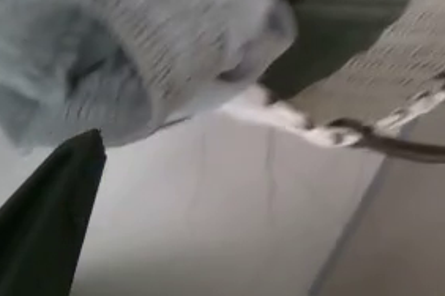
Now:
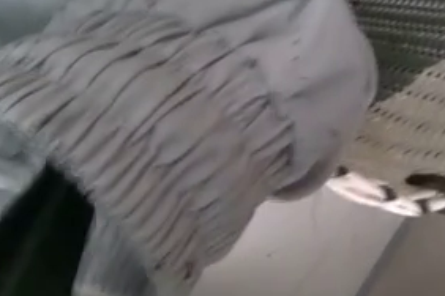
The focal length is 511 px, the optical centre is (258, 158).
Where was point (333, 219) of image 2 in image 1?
[289, 213]
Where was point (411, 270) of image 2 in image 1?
[361, 259]
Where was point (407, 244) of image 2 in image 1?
[358, 236]
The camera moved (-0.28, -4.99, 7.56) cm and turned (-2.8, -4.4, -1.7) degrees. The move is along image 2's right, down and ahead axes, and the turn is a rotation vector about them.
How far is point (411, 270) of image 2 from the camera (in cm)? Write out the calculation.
In image 1: (361, 259)
Lens distortion: small
With the camera's turn undone = (361, 259) rotated by (2.8, 4.4, 1.7) degrees = (399, 238)
Parallax in y = 238 − 270 = -32 px
Pixels from centre = 238 − 158 = 80 px
Depth = (focal length × move down − pixels from centre × move ahead) ÷ parallax = (511 × (-4.99) − 80 × 7.56) ÷ (-32) = (-2549.89 − 604.8) ÷ (-32) = -3154.69 ÷ (-32) = 98.6 cm
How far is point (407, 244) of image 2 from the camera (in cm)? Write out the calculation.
In image 1: (358, 236)
Lens distortion: small
With the camera's turn undone = (358, 236) rotated by (2.8, 4.4, 1.7) degrees = (397, 215)
Parallax in y = 215 − 244 = -29 px
Pixels from centre = 215 − 158 = 57 px
Depth = (focal length × move down − pixels from centre × move ahead) ÷ parallax = (511 × (-4.99) − 57 × 7.56) ÷ (-29) = (-2549.89 − 430.92) ÷ (-29) = -2980.81 ÷ (-29) = 102.8 cm
